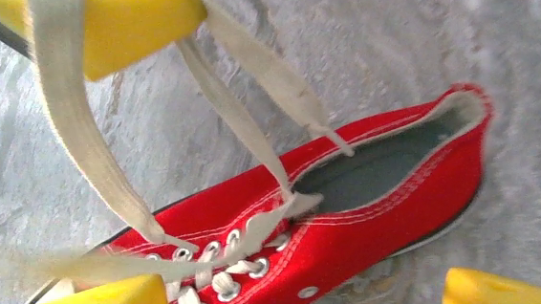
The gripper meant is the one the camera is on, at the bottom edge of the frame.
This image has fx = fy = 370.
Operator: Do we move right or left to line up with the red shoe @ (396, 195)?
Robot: right
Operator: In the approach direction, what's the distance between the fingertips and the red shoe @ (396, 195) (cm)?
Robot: 5.1 cm
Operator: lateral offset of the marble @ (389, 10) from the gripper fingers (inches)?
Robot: right by 2.4 in
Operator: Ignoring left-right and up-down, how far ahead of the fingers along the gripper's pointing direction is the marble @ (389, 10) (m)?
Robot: 0.208 m
